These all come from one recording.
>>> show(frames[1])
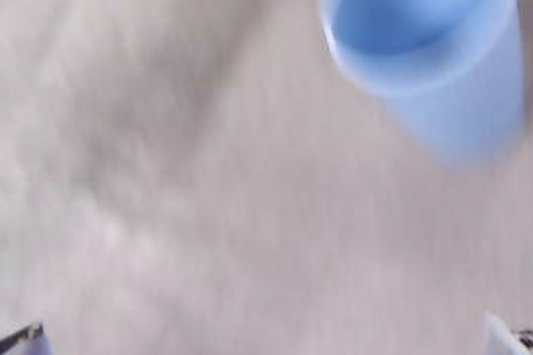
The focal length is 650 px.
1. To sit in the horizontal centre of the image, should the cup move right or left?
Left.
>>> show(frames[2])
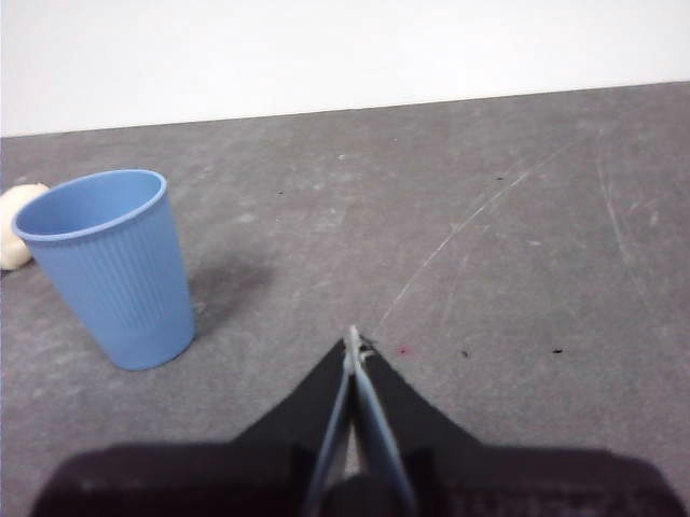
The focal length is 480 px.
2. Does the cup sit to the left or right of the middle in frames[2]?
Left.
